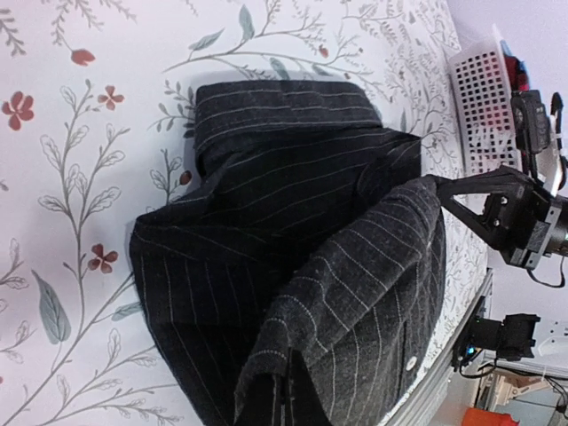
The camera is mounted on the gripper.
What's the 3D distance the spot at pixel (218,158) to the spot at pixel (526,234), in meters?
0.239m

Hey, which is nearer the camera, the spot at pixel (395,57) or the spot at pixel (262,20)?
the spot at pixel (262,20)

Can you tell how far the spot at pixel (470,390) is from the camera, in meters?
0.623m

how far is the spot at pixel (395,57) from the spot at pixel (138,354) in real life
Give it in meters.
0.357m

